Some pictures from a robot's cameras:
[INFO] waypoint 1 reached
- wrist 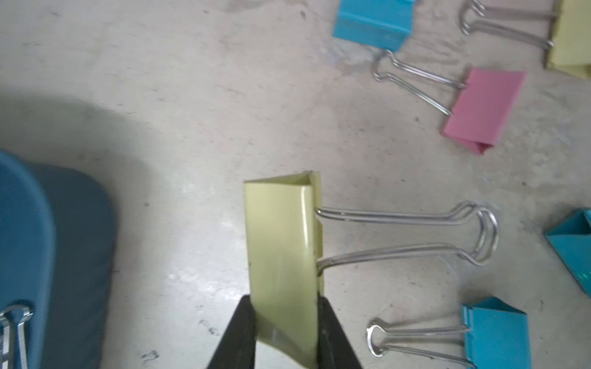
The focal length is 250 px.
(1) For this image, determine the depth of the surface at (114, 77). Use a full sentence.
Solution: Measured from the camera, the surface at (114, 77) is 187 millimeters away.
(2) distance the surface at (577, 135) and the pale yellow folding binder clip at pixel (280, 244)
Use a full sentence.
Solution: The real-world distance between the surface at (577, 135) and the pale yellow folding binder clip at pixel (280, 244) is approximately 244 millimeters.
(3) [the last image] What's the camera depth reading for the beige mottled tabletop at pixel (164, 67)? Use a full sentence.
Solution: The photo places the beige mottled tabletop at pixel (164, 67) at a depth of 188 millimeters.
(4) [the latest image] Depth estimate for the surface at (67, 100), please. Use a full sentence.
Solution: The depth of the surface at (67, 100) is 187 millimeters.
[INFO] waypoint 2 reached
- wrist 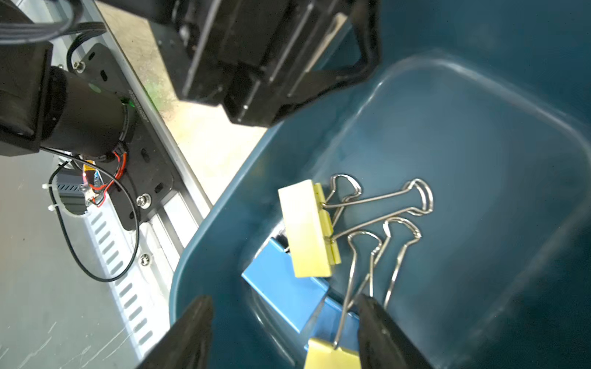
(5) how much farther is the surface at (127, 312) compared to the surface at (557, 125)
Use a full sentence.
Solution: Relative to the surface at (557, 125), the surface at (127, 312) is further back by 78 millimeters.
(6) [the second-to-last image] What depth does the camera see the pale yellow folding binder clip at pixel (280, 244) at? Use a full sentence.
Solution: The estimated depth of the pale yellow folding binder clip at pixel (280, 244) from the camera is 85 millimeters.
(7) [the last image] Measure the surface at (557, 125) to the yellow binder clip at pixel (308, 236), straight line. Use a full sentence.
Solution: The yellow binder clip at pixel (308, 236) lies at a distance from the surface at (557, 125) of about 156 millimeters.
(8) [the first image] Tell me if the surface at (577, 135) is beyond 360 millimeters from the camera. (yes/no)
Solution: no
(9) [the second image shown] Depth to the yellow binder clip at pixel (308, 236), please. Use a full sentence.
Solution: The distance from the camera to the yellow binder clip at pixel (308, 236) is 147 millimeters.
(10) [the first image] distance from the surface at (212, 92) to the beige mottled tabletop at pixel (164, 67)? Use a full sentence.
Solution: The Euclidean distance from the surface at (212, 92) to the beige mottled tabletop at pixel (164, 67) measures 43 millimeters.
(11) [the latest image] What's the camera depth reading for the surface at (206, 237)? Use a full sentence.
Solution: The surface at (206, 237) lies at roughly 143 millimeters from the camera.
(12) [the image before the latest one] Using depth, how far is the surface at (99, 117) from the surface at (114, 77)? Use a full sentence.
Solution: The Euclidean distance from the surface at (99, 117) to the surface at (114, 77) measures 32 millimeters.
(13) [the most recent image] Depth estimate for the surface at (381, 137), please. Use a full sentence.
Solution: The camera depth at the surface at (381, 137) is 178 millimeters.
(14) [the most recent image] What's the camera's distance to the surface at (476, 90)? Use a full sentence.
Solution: The surface at (476, 90) lies at roughly 162 millimeters from the camera.
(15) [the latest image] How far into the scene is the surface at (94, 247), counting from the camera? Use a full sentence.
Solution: The surface at (94, 247) appears at a camera distance of 248 millimeters.
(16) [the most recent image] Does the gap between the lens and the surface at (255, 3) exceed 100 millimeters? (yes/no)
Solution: no
